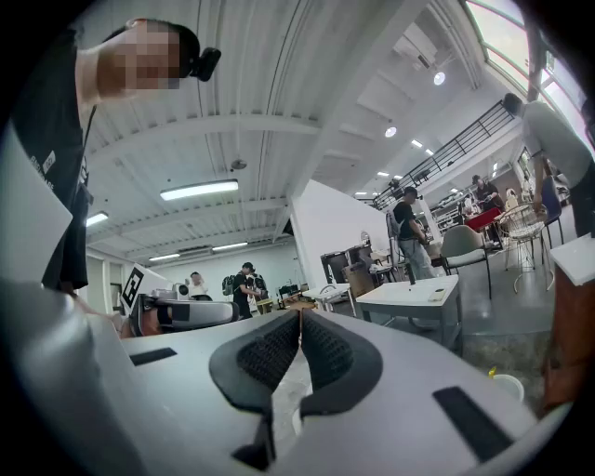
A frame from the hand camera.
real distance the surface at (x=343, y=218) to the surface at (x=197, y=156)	4.00 m
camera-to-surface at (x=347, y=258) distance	3.16 m
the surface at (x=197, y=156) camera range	1.58 m
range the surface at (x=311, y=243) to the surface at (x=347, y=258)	0.96 m
